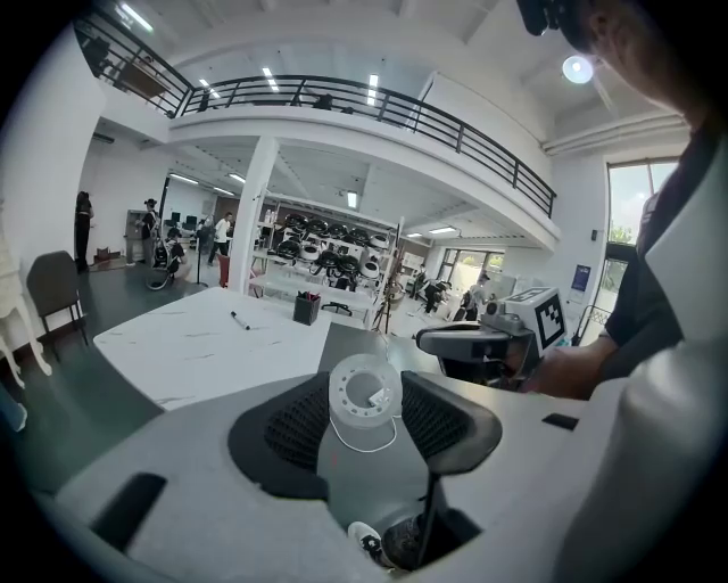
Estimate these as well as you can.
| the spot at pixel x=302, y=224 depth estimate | 233 centimetres. |
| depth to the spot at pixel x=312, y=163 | 309 centimetres. |
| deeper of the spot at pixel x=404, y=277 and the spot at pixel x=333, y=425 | The spot at pixel x=404, y=277. |
